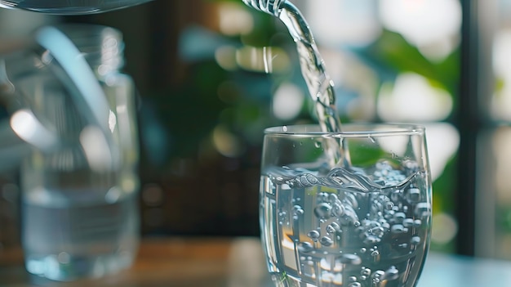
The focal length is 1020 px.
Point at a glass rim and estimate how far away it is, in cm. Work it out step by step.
Position in the image: (348, 129)
Endpoints: (264, 131), (424, 129)
Size in pixels = √((424 - 264)² + (131 - 129)²) = 160 px
Physical size ≈ 8.3 cm
Depth = focal length · physical size / size in pixels = 1020 · 8.3 / 160 = 52.9 cm
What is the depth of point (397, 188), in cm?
47.9
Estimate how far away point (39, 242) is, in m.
0.639
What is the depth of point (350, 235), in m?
0.473
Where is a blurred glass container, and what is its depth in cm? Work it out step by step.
Position in the image: (79, 167)
Endpoints: (77, 277), (82, 24)
Size in pixels = √((82 - 77)² + (277 - 24)²) = 253 px
Physical size ≈ 16.0 cm
Depth = focal length · physical size / size in pixels = 1020 · 16.0 / 253 = 64.5 cm
